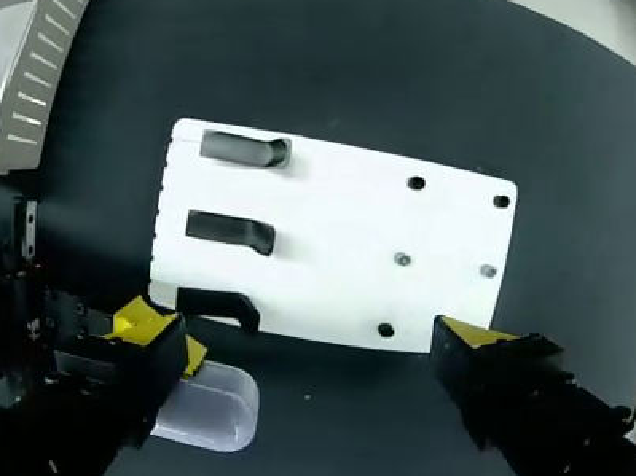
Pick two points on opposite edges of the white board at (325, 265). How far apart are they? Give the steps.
True span: about 15.9 cm
Edges: (312, 340), (348, 146)
Span in the image = sqrt((348 - 312)^2 + (340 - 146)^2) = 197 px
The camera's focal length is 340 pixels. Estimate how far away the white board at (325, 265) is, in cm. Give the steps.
Depth = focal length * true span / span in the image = 340 * 15.9 / 197 = 27.4 cm
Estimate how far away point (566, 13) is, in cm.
103.1
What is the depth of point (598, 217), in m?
0.263
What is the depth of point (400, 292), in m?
0.256
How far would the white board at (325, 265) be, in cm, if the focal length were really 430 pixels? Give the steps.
Depth = focal length * true span / span in the image = 430 * 15.9 / 197 = 34.7 cm
